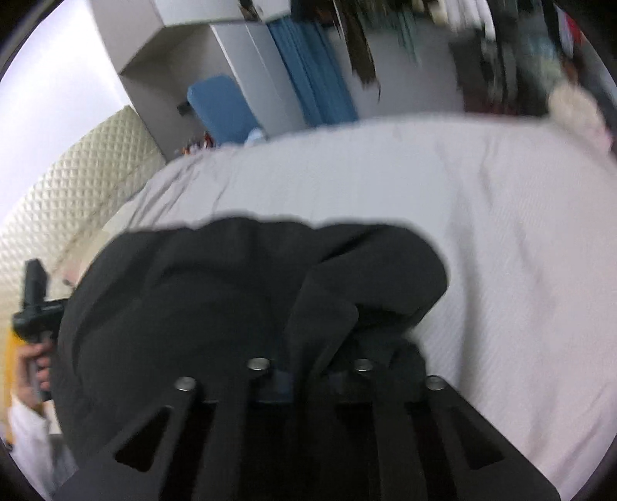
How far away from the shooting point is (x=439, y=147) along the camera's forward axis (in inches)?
16.13

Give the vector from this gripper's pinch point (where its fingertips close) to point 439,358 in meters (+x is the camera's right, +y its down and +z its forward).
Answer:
(0.122, 0.056, 0.052)

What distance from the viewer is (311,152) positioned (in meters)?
0.570

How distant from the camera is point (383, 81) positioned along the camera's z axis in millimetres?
1482

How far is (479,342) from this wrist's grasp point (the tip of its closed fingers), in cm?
17.4

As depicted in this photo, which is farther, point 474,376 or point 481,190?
point 481,190

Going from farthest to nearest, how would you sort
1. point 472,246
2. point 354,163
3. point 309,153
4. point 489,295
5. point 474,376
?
point 309,153 → point 354,163 → point 472,246 → point 489,295 → point 474,376

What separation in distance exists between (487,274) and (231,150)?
935mm

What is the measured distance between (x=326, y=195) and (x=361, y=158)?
5.60 inches

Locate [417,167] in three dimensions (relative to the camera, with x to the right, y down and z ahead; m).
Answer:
(0.204, -0.168, 0.380)

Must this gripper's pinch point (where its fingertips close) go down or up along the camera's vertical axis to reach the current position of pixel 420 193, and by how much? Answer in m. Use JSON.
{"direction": "up", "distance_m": 0.139}

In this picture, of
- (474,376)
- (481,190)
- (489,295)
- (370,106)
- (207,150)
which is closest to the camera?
(474,376)

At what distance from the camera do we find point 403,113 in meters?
1.663

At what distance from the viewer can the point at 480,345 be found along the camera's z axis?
0.557 ft

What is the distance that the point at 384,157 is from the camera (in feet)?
1.441

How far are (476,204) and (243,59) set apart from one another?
1479 millimetres

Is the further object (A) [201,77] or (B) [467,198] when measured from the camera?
(A) [201,77]

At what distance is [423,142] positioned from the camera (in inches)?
17.26

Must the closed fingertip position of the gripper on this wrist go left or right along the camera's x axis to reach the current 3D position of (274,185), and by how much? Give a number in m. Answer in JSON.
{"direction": "left", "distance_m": 0.072}

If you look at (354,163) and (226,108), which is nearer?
(354,163)

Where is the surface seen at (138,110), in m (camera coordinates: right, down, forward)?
(-0.935, -0.827, 0.870)

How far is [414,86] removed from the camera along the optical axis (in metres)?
1.431

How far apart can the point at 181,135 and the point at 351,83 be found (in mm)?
1409

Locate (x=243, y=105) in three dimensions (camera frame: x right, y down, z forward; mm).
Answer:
(-339, -826, 1052)

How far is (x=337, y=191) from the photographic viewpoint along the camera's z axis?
1.337 ft

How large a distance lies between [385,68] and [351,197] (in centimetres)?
183.5

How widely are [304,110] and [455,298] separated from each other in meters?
2.024
